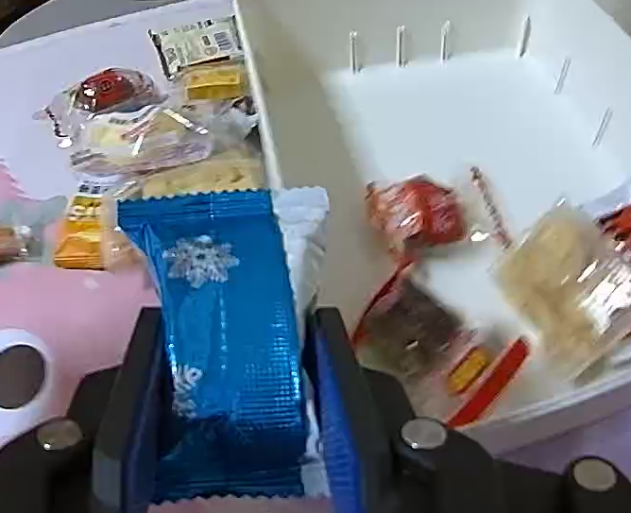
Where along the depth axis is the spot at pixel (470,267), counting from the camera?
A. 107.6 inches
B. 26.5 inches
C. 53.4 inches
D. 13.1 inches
D. 13.1 inches

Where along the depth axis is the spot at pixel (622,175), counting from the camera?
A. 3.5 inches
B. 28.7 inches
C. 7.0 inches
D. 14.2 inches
D. 14.2 inches

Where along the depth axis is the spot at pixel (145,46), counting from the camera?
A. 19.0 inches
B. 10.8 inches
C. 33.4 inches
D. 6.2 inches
A. 19.0 inches

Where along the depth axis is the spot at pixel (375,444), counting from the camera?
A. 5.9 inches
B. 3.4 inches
B. 3.4 inches

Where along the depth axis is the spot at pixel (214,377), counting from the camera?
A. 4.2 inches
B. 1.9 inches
A. 4.2 inches

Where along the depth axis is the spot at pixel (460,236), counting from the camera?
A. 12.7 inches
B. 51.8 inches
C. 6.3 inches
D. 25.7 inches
A. 12.7 inches

